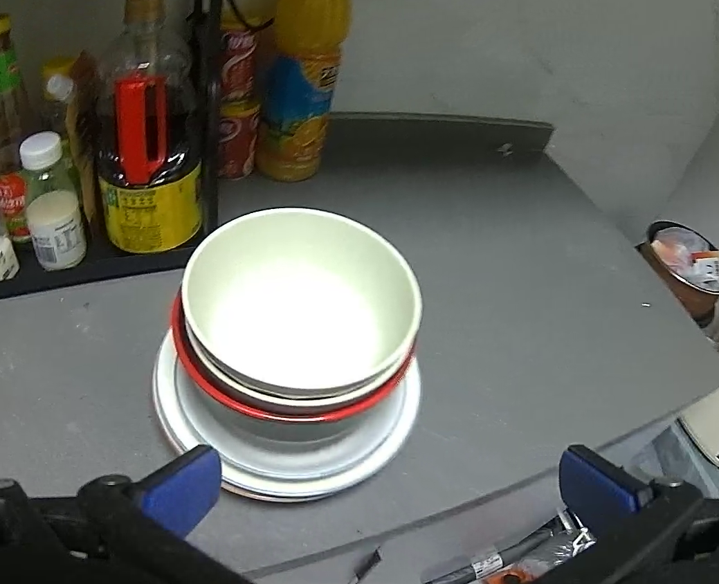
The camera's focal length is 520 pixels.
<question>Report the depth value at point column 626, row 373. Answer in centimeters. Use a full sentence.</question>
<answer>The camera is separated from point column 626, row 373 by 52.0 centimeters.</answer>
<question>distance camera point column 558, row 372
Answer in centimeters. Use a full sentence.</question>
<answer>The range from the camera to point column 558, row 372 is 50.0 centimeters.</answer>
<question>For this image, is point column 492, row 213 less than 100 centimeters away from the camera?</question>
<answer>Yes.</answer>
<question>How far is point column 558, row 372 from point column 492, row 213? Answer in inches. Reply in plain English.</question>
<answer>Straight-line distance, point column 558, row 372 to point column 492, row 213: 10.1 inches.</answer>
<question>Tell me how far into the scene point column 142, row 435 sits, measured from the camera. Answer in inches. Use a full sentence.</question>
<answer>The range from the camera to point column 142, row 435 is 14.6 inches.</answer>
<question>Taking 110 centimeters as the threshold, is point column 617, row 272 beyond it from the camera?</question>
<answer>No.</answer>
